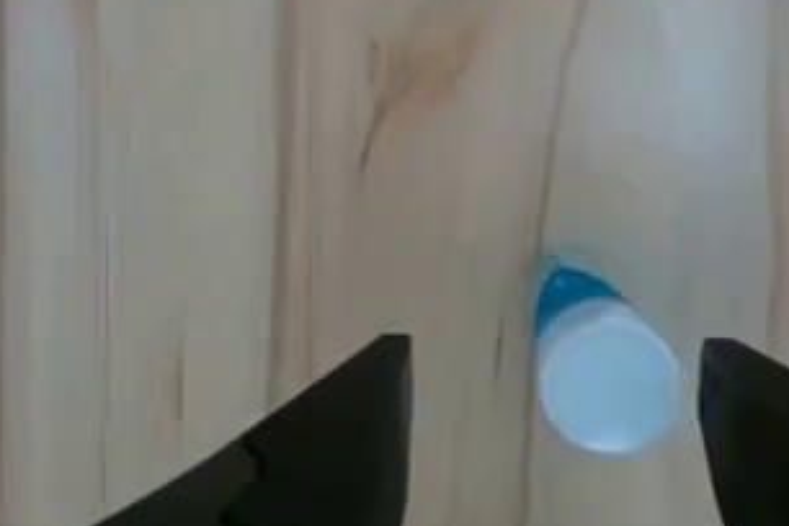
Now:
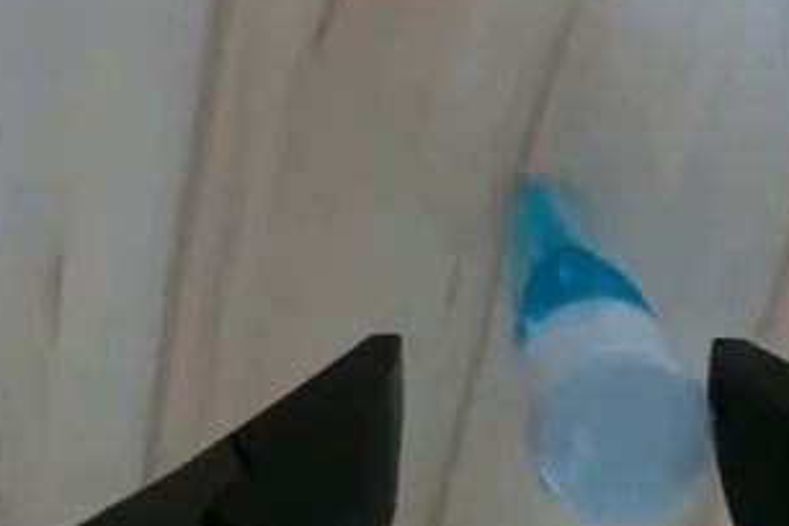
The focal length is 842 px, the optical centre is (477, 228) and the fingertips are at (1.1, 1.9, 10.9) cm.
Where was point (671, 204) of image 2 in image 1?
[669, 255]
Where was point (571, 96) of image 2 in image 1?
[568, 179]
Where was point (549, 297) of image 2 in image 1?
[553, 303]
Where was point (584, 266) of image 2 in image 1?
[580, 280]
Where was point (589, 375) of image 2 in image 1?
[581, 346]
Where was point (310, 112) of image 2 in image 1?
[364, 223]
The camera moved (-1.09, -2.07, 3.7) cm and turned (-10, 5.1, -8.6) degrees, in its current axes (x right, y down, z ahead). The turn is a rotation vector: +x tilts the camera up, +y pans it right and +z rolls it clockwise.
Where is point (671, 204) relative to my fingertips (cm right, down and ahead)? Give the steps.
In image 1: (669, 255)
Lens distortion: small
Without the rotation = (669, 255) rotated by (10, -5.1, 8.6) degrees = (598, 131)
Shift in x = 598 - 671 = -73 px
Pixels from centre = 598 - 477 = 121 px
Depth = (focal length · move right - pixels from centre · move ahead) / shift = (842 · (-1.09) - 121 · 3.7) / (-73) = (-917.78 - 447.7) / (-73) = -1365.48 / (-73) = 18.7 cm
Right of the camera = (x - centre x) · depth / focal length = (671 - 477) · 18.7 / 842 = 4.3 cm
Down from the camera = (y - centre y) · depth / focal length = (204 - 228) · 18.7 / 842 = -0.5 cm
Offset = (right, down, depth) - fingertips = (4.3, -0.5, 18.7) - (1.1, 1.9, 10.9) = (3.2, -2.4, 7.8) cm
Between the fingers? no
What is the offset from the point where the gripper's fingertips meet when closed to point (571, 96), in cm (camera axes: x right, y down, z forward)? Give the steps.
In image 1: (568, 179)
Lens distortion: small
Without the rotation = (568, 179) rotated by (10, -5.1, 8.6) degrees = (512, 39)
Shift in x = 512 - 571 = -59 px
Pixels from centre = 512 - 477 = 35 px
Depth = (focal length · move right - pixels from centre · move ahead) / shift = (842 · (-1.09) - 35 · 3.7) / (-59) = (-917.78 - 129.5) / (-59) = -1047.28 / (-59) = 17.8 cm
Right of the camera = (x - centre x) · depth / focal length = (571 - 477) · 17.8 / 842 = 2.0 cm
Down from the camera = (y - centre y) · depth / focal length = (96 - 228) · 17.8 / 842 = -2.8 cm
Offset = (right, down, depth) - fingertips = (2.0, -2.8, 17.8) - (1.1, 1.9, 10.9) = (0.9, -4.7, 6.9) cm
Between the fingers? no
